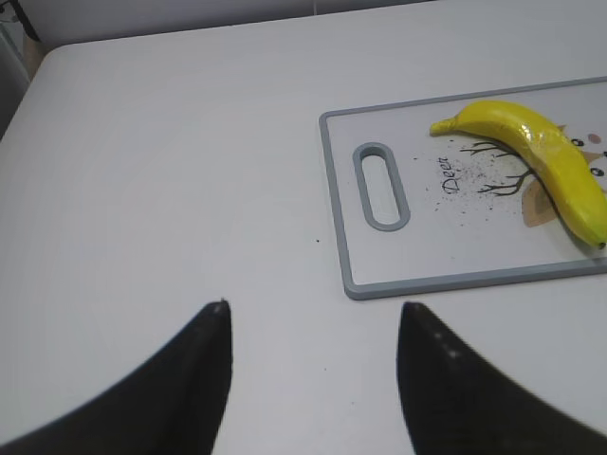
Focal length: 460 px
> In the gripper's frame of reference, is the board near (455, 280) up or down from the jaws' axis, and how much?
down 4.2 inches
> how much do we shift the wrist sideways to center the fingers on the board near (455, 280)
right 4.5 inches
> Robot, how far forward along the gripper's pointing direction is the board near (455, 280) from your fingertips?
9.0 inches
